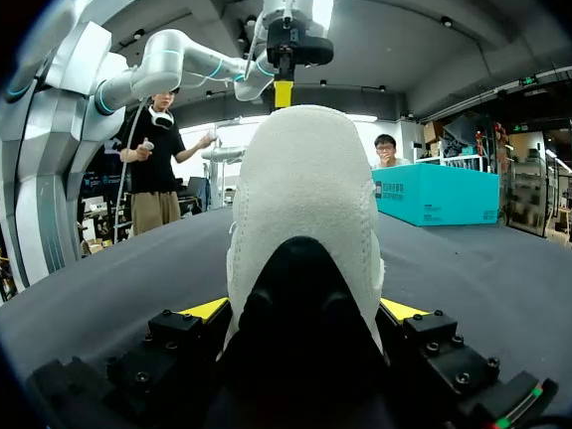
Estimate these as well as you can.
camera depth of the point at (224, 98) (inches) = 185.0
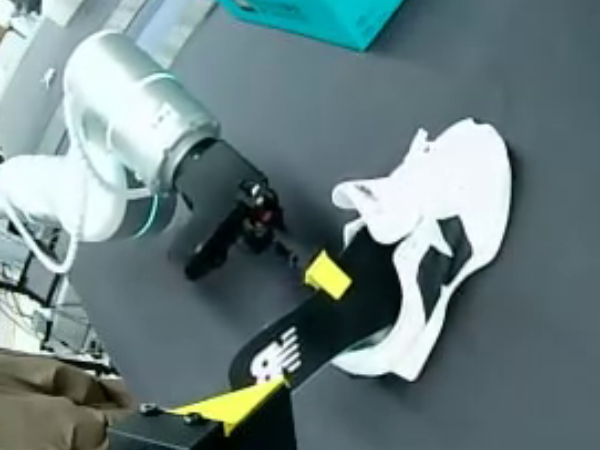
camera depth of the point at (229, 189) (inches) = 15.6
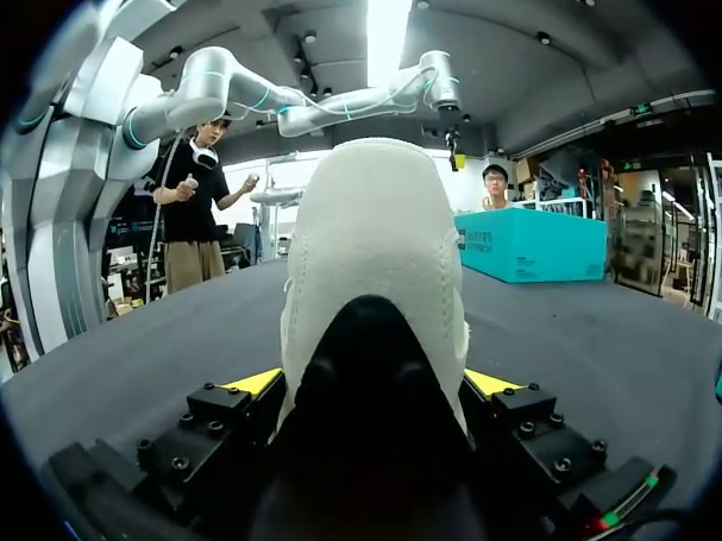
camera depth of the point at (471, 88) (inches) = 121.6
